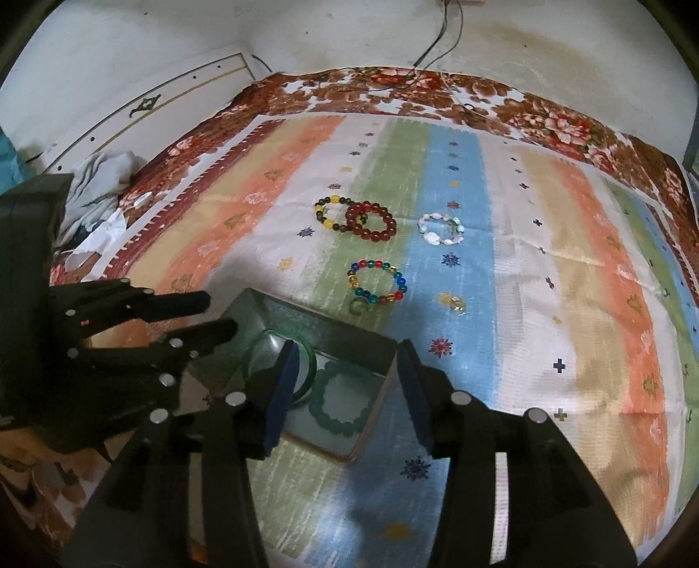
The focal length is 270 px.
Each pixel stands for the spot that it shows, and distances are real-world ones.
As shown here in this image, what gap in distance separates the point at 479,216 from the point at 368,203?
6.55 inches

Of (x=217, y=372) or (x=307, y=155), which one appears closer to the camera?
(x=217, y=372)

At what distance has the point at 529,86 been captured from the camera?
61.8 cm

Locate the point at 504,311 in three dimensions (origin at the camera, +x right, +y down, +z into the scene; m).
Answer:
(0.170, 0.031, 0.258)

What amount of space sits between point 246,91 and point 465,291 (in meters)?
1.166

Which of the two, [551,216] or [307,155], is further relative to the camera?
[307,155]

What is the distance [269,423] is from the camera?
0.234ft

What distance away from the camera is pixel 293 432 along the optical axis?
20.1 cm

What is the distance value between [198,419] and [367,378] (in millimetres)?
176

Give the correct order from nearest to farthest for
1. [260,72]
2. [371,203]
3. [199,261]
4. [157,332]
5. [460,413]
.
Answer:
[460,413] < [157,332] < [199,261] < [371,203] < [260,72]

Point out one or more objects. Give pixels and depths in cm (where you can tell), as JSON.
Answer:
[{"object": "pale trinket", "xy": [455, 304], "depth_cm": 27.1}, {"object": "green bead bracelet", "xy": [339, 404]}, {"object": "small green ring", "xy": [358, 307]}]

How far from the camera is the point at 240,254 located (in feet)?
1.109

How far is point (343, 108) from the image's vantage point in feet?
2.222

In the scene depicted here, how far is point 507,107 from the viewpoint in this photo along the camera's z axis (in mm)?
624

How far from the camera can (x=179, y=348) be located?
0.117 m

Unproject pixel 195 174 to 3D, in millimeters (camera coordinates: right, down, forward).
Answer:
(-365, -259, 525)

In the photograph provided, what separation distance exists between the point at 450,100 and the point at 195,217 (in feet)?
2.666

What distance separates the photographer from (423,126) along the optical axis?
0.568m
